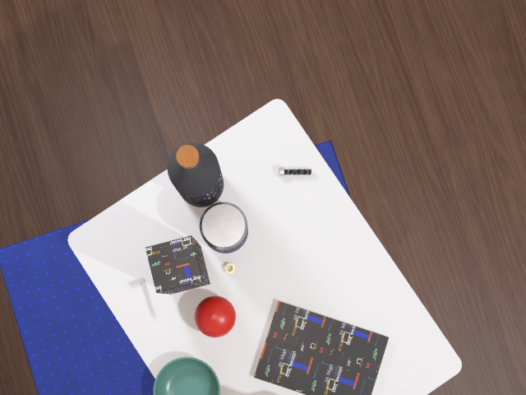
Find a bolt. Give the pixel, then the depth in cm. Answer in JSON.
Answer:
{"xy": [292, 171], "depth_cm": 153.1}

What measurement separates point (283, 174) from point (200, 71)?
97.8cm

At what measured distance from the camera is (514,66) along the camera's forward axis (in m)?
2.44

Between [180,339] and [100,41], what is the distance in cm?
117.0

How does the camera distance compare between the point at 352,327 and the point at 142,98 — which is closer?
the point at 352,327

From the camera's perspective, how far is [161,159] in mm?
2410

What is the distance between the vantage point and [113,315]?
1.52 metres

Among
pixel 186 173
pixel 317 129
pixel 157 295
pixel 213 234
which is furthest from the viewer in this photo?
pixel 317 129

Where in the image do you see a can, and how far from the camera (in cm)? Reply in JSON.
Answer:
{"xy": [223, 227], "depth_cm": 142.2}

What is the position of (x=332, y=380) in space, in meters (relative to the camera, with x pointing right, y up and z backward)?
(0.112, -0.294, -1.492)

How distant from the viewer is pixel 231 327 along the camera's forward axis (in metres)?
1.47

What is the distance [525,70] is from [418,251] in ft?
1.83

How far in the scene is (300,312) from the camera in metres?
1.50

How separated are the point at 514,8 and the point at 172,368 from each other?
1.48m

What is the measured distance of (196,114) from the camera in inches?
95.44

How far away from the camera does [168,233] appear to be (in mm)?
1531

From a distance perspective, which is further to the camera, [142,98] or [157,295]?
[142,98]

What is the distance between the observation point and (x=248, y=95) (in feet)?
7.97

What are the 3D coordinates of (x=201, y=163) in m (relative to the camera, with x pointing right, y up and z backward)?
(-0.086, 0.048, -1.300)
